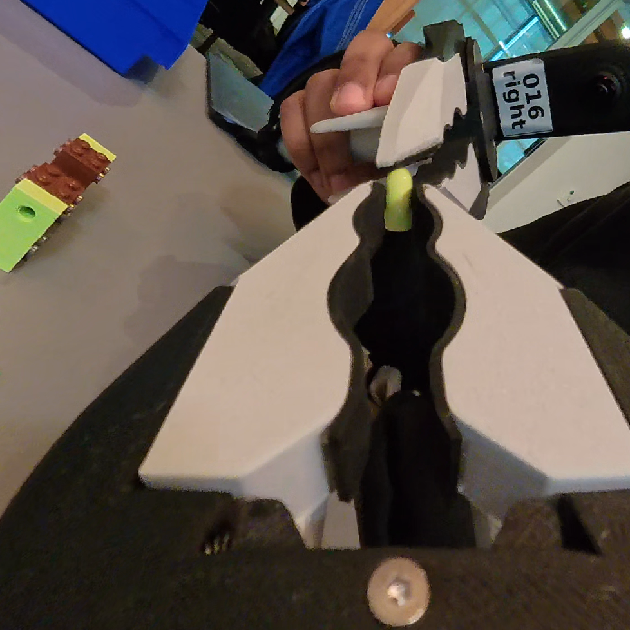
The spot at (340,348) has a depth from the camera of 0.084 metres.
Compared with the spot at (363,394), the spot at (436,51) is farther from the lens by 0.102 metres.
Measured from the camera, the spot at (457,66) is 0.201 metres away.
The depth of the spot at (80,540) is 0.068 metres.
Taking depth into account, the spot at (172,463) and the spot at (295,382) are 0.019 metres apart.
